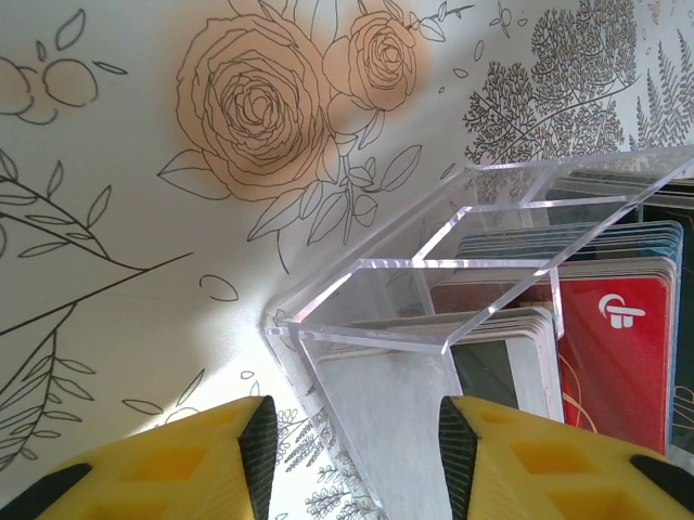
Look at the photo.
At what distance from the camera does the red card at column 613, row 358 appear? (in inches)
~4.2 inches

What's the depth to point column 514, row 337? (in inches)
~3.7 inches

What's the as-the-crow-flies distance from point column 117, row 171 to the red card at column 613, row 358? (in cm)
~12.3 centimetres

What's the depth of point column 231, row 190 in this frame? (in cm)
~9.8 centimetres

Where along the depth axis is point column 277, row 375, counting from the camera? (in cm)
~11.5 centimetres

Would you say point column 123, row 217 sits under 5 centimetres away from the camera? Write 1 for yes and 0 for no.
0

